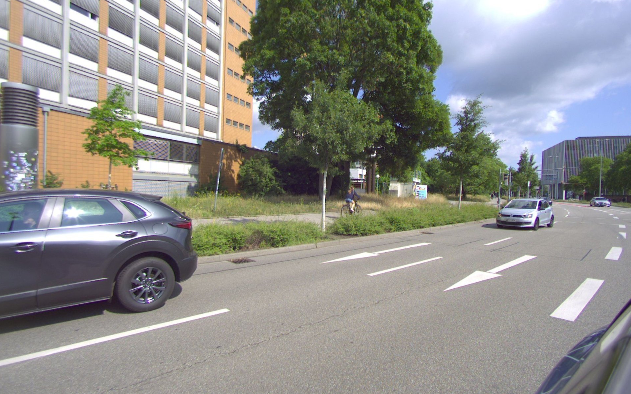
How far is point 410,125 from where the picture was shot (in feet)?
80.4

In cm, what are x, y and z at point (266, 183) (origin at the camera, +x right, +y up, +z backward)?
(-449, 122, -3026)

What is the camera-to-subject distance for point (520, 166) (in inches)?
1299

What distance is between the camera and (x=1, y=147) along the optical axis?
9943 millimetres

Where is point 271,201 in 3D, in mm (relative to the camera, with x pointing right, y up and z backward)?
(-2775, -275, -20660)

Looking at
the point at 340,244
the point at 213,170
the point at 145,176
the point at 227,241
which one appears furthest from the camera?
the point at 213,170

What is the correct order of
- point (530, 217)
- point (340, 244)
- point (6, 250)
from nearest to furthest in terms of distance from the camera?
point (6, 250) < point (340, 244) < point (530, 217)

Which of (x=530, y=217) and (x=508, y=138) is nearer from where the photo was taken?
(x=530, y=217)

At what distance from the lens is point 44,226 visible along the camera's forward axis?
376 centimetres

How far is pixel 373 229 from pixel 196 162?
1877 centimetres

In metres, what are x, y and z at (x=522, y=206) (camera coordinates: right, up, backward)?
(9.89, -0.44, -15.82)

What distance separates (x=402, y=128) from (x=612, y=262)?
56.0 feet

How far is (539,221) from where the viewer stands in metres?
15.4

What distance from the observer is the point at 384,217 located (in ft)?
43.8

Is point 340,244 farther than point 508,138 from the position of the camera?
No

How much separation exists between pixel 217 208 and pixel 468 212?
12930 millimetres

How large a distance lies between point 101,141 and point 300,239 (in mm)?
9962

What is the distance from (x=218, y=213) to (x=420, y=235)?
8688mm

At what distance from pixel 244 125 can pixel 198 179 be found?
28.4 meters

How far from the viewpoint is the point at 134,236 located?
4.09 m

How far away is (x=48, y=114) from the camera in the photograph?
16610 mm

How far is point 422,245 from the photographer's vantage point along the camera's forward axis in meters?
10.1

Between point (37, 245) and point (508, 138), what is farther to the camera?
point (508, 138)
